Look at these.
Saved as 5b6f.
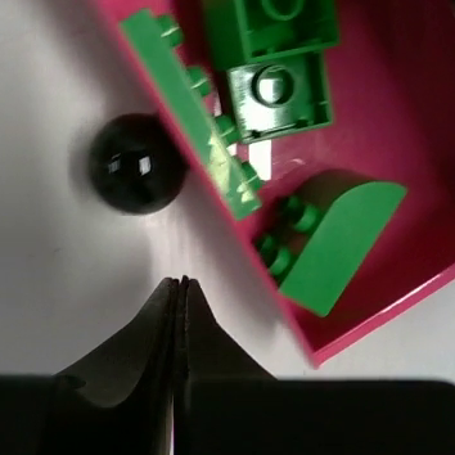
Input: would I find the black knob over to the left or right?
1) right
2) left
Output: 2
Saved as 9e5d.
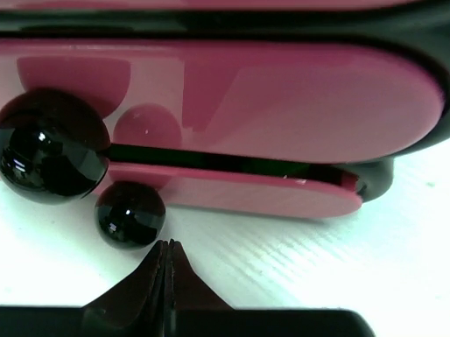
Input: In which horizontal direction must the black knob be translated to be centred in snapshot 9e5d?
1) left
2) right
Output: 2
